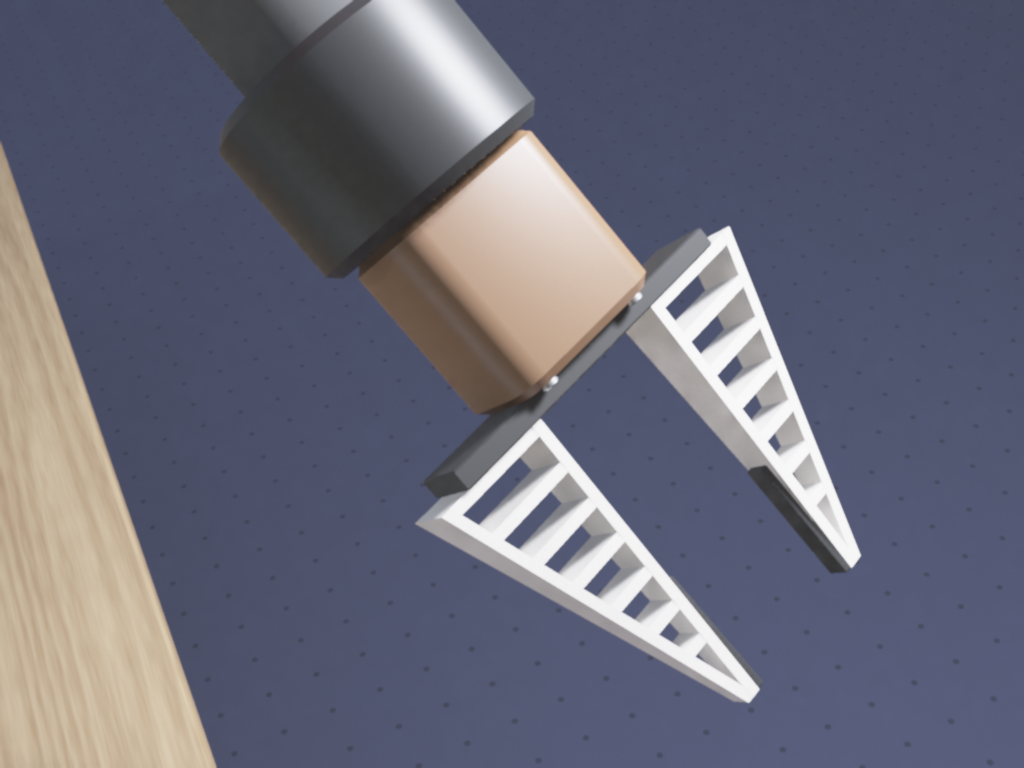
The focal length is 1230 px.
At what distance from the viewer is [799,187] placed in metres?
1.950

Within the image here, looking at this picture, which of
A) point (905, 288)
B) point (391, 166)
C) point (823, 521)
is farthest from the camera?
point (905, 288)

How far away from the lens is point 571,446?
1521 millimetres

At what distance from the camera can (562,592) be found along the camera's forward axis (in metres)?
0.302

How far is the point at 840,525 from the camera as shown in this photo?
0.341 metres

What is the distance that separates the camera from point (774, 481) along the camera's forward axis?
1.101ft

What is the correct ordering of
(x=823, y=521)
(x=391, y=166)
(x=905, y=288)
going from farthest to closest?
1. (x=905, y=288)
2. (x=823, y=521)
3. (x=391, y=166)

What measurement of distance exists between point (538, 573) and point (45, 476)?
365 millimetres

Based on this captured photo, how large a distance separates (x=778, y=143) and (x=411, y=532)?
1.027 m

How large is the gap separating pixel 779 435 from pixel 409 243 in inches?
4.95

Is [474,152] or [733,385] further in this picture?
[733,385]

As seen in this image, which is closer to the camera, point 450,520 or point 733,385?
point 450,520

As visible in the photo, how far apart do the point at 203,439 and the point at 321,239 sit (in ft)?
4.451

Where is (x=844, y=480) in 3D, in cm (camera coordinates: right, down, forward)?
(38.7, 11.2, 143.2)

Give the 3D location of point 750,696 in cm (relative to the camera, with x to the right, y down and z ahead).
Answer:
(6.2, 8.1, 32.0)

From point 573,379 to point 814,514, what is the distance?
8.3 centimetres

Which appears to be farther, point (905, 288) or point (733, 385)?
point (905, 288)

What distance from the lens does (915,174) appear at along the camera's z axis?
1949 mm

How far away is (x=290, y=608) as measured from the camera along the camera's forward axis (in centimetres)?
135.6

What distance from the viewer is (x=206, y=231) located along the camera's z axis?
2.012 m

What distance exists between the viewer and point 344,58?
274 millimetres

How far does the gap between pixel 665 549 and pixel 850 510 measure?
8.55 inches

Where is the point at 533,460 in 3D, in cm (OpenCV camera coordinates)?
(0.5, 2.0, 31.5)
